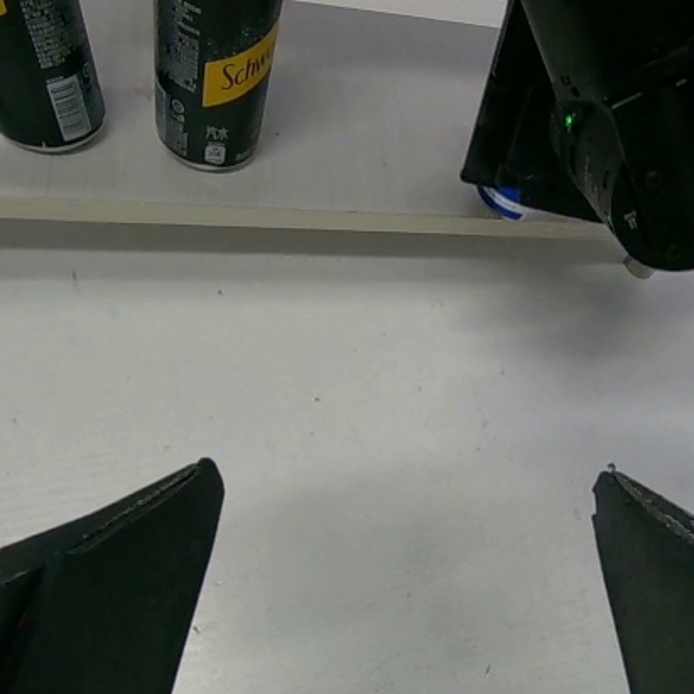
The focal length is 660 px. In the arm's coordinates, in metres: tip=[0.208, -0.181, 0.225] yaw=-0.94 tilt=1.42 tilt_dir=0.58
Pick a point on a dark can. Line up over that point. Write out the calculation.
Dark can: pixel (26, 53)
Where the gripper would land: (303, 648)
Gap right in the picture: about -0.167 m
Gap up in the picture: about 0.234 m
Picture right, in the arm's axes = (cos(yaw), sin(yaw)) = (cos(-0.94), sin(-0.94)) = (0.590, -0.808)
Picture up, in the arm's axes = (-sin(yaw), cos(yaw)) = (0.808, 0.590)
Move = gap right * picture right + gap up * picture up = -0.167 * (0.590, -0.808) + 0.234 * (0.808, 0.590) = (0.091, 0.273) m
New position = tip + move = (0.208, -0.181) + (0.091, 0.273) = (0.299, 0.092) m
Length of the move = sqrt(0.091^2 + 0.273^2) = 0.288 m
Lined up to begin with (within 0.02 m)? 0.288 >= 0.02, so no
